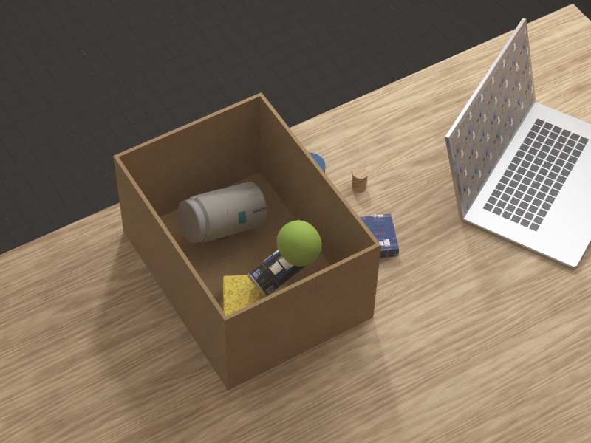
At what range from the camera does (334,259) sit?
2.565 metres

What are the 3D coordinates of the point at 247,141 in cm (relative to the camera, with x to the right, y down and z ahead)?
(-8.9, -15.0, 263.4)

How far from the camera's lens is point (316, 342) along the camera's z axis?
2481mm

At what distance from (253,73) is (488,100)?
157.3 cm

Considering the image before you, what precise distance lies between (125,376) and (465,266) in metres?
0.657

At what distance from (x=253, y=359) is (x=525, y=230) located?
1.967 feet

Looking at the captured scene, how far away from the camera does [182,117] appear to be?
3.998 meters

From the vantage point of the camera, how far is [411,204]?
2689 millimetres

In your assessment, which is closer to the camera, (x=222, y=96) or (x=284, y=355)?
(x=284, y=355)

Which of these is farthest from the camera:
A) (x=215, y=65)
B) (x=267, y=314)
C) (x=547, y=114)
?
(x=215, y=65)

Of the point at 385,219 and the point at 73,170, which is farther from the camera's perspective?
the point at 73,170

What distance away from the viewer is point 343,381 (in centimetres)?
244.8

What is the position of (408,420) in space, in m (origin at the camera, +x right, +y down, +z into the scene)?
(0.194, 0.340, 2.403)

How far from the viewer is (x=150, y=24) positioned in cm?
422.1

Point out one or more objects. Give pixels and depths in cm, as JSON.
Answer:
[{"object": "jar", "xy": [222, 213], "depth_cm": 252.6}]

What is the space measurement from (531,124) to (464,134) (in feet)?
0.956

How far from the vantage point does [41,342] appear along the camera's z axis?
2.486 metres

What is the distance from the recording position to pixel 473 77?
9.489ft
